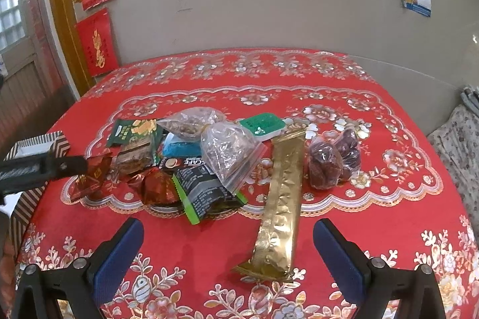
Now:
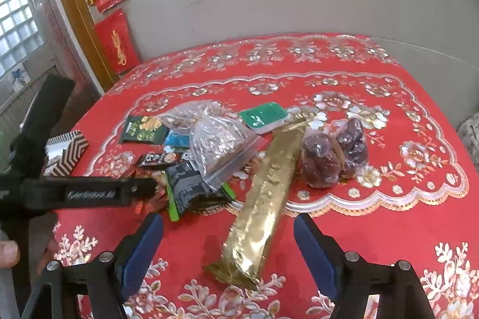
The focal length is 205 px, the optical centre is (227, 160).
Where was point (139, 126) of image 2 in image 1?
[131, 130]
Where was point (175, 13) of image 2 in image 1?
[161, 18]
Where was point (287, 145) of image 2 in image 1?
[291, 152]
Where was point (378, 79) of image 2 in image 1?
[358, 95]
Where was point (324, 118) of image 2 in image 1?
[315, 128]
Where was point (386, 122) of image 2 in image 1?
[368, 133]
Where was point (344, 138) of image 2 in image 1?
[342, 146]
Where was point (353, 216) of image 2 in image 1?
[352, 212]
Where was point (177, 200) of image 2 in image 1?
[196, 203]
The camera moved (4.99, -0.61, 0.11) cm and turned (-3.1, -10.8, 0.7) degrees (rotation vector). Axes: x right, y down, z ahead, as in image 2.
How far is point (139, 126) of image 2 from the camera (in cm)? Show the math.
In image 1: (131, 130)
Lens distortion: too large to triangulate
Depth by eye: about 30.5 cm
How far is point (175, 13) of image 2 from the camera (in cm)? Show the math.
In image 1: (161, 18)
Lens distortion: too large to triangulate
Depth by eye: about 54.5 cm
